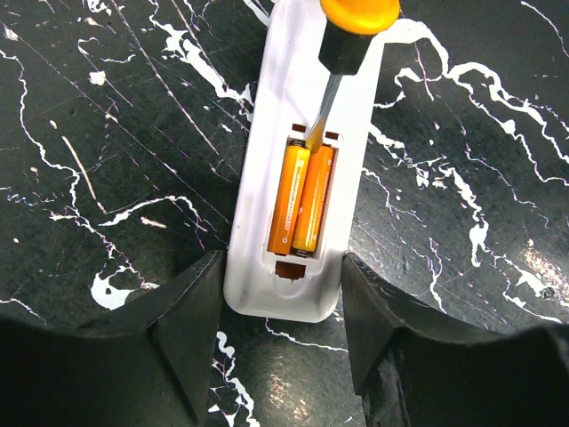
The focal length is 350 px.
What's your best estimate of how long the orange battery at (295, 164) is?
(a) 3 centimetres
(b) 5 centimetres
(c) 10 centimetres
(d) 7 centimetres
b

